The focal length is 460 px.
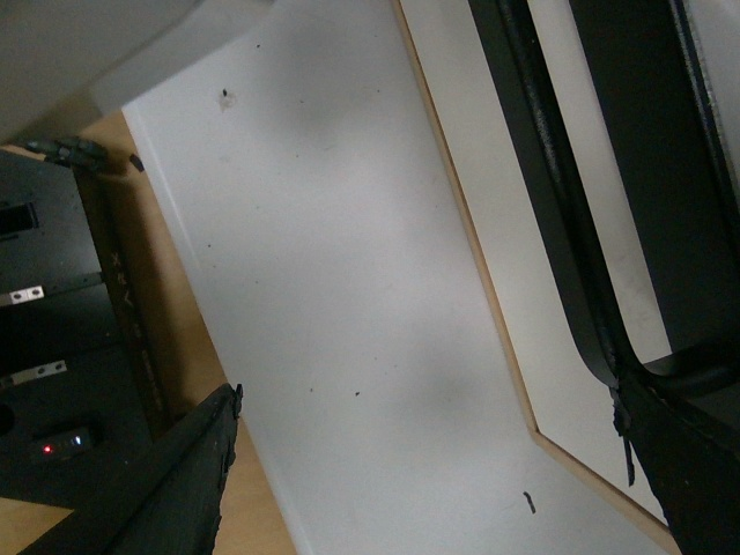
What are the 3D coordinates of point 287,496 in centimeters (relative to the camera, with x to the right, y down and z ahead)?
(-4.8, 12.3, 26.3)

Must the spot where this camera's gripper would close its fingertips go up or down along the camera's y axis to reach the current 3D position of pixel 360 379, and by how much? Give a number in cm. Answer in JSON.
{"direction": "down", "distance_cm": 3.3}

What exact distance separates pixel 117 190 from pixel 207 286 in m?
0.844

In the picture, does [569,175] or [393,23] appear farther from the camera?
[393,23]

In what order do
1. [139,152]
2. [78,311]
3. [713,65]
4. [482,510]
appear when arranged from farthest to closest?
[78,311] → [482,510] → [139,152] → [713,65]

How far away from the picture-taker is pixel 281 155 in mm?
256

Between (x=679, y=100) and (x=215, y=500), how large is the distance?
12.5 centimetres

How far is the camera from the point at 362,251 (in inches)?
10.37

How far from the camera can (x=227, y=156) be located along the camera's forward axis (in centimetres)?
25.2

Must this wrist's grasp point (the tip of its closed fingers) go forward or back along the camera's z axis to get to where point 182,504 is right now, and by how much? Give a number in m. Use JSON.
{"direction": "back", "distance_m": 0.024}

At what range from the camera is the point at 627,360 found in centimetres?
10.3

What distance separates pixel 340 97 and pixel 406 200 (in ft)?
0.225

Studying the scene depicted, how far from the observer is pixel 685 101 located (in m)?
0.095

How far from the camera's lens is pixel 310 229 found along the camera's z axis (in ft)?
0.850

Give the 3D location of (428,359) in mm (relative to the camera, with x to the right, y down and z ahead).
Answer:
(34, 45, 271)

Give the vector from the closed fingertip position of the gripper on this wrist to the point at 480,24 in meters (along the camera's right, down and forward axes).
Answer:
(0.018, -0.083, 0.006)

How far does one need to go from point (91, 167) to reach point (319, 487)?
871 mm

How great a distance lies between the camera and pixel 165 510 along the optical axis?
0.072 meters

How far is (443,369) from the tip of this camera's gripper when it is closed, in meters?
0.178

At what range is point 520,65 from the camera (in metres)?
0.098

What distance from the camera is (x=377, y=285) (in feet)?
0.870

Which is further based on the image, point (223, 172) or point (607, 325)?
point (223, 172)

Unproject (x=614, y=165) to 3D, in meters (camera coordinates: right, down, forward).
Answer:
(0.064, -0.031, 0.121)

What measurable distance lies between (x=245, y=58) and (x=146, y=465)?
0.236m

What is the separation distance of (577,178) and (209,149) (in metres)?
0.207

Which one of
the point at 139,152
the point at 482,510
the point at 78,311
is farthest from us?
the point at 78,311
